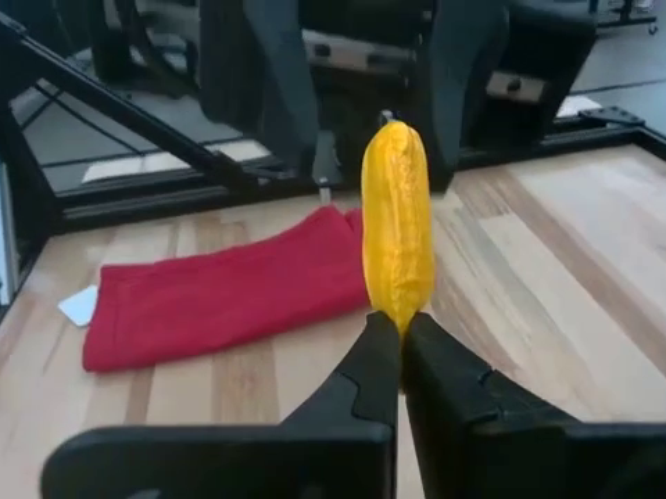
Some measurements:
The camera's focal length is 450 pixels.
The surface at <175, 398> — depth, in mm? The camera is 319mm from the surface at <175, 398>.
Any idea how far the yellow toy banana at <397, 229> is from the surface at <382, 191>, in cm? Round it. Around 1cm.
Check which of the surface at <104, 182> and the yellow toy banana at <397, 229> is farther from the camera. The surface at <104, 182>, I'd say.
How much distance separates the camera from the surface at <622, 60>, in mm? About 3576mm.
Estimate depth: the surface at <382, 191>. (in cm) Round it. Around 10cm.
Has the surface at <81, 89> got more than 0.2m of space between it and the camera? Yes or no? Yes.
